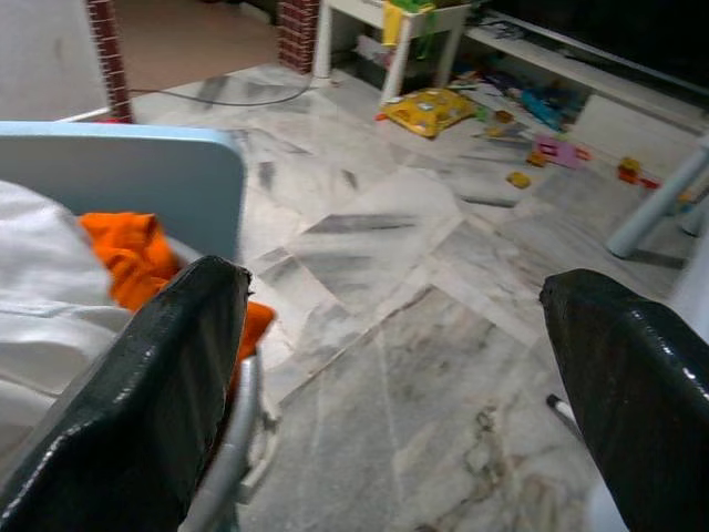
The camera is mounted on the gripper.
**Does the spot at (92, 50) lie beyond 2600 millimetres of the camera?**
no

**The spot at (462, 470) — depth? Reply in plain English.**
Approximately 851 millimetres.

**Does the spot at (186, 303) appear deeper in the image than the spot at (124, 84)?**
no

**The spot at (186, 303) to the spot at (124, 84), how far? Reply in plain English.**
roughly 1528 millimetres

